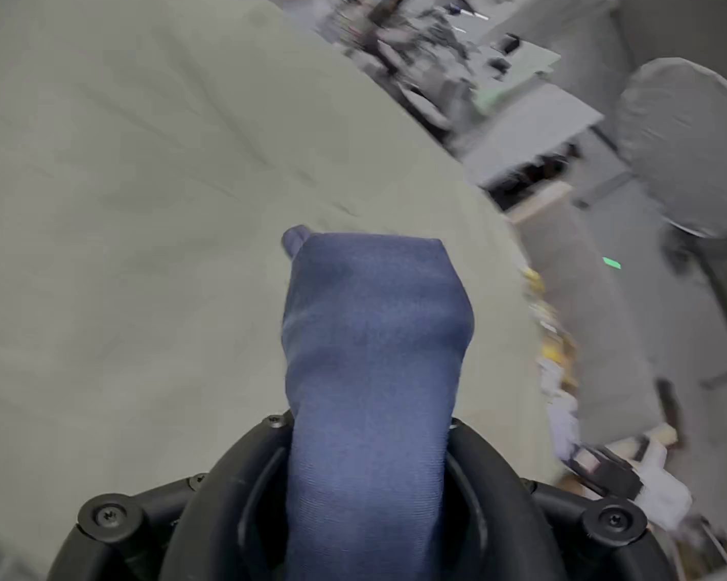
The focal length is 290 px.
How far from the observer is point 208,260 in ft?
0.712

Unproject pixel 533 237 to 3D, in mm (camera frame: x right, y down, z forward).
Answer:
(809, -247, 1221)

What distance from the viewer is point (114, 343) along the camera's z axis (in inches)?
5.59

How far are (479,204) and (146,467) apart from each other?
121.3 cm

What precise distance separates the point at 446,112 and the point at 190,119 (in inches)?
120.45

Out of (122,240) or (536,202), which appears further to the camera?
(536,202)

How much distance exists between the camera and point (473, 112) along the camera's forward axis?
3.540m

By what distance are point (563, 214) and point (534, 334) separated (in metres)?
0.657

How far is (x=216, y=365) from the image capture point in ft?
0.623

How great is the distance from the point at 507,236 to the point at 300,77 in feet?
3.547

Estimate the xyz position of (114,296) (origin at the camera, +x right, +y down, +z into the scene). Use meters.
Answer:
(-0.171, 0.006, 0.152)

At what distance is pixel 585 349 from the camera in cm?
88.4

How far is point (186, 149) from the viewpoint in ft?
0.767

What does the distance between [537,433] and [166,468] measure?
764mm

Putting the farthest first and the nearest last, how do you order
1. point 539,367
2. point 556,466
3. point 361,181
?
point 539,367 > point 556,466 > point 361,181

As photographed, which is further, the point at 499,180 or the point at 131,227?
the point at 499,180

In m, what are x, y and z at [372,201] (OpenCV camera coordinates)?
(0.015, -0.141, 0.449)

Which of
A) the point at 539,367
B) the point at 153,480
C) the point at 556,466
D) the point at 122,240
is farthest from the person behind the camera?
the point at 539,367

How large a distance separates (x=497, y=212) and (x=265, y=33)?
1.251 meters

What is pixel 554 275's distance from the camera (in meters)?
1.083

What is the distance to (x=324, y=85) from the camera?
0.527 meters

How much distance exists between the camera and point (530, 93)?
110.02 inches

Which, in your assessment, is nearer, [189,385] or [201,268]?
[189,385]
